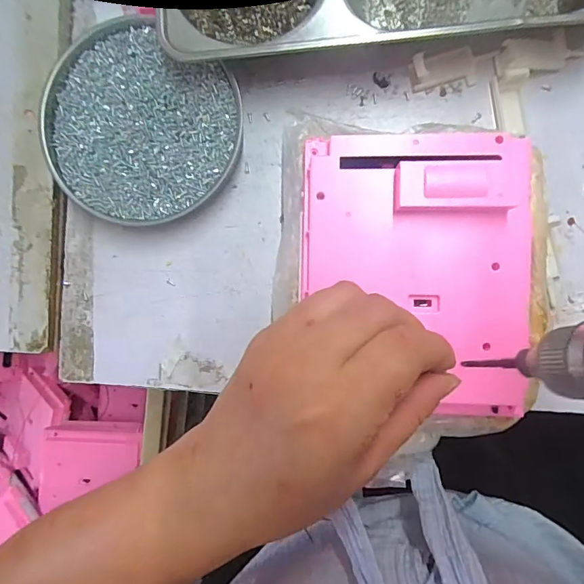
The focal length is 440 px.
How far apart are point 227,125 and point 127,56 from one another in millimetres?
83

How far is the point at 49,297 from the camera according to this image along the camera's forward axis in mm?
317

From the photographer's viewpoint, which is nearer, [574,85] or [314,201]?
[314,201]

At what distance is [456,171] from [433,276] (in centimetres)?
5.7

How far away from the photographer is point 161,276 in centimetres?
31.9

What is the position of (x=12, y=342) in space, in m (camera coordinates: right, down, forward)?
(-0.198, 0.036, 0.314)

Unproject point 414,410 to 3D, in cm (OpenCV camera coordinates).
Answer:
(5.2, 5.0, 18.8)

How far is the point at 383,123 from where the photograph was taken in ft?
1.008

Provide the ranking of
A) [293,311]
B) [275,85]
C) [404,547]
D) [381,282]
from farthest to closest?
[275,85], [404,547], [381,282], [293,311]

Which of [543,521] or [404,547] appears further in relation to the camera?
[543,521]

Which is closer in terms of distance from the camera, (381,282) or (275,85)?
(381,282)

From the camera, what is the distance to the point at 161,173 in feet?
1.002

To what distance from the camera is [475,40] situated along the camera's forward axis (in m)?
0.290

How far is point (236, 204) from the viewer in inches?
12.43

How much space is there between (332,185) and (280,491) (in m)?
0.162

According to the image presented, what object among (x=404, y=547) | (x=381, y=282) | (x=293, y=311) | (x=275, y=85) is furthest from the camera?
(x=275, y=85)

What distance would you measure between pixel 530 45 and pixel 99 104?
11.49 inches

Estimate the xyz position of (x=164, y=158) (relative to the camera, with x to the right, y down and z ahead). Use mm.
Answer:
(-87, -92, 306)

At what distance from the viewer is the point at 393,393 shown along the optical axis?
0.160 m

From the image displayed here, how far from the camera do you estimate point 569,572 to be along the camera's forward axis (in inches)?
12.68

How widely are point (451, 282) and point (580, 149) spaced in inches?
5.76

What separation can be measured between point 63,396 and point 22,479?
0.171 metres

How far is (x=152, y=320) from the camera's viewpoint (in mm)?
318
